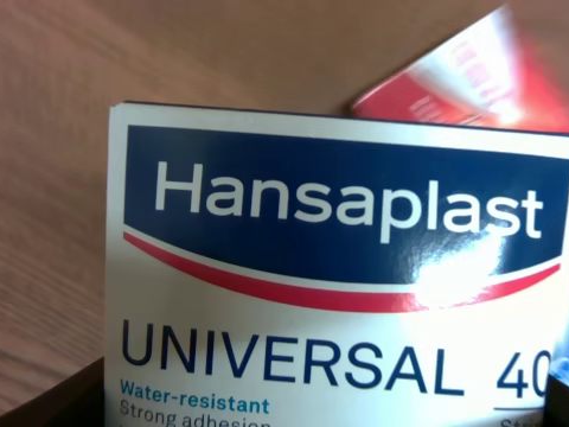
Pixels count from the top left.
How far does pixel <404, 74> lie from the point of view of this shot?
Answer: about 7.0 inches
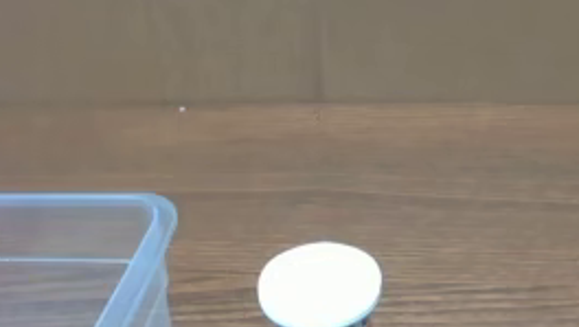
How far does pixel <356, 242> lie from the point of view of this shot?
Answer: about 17.7 inches
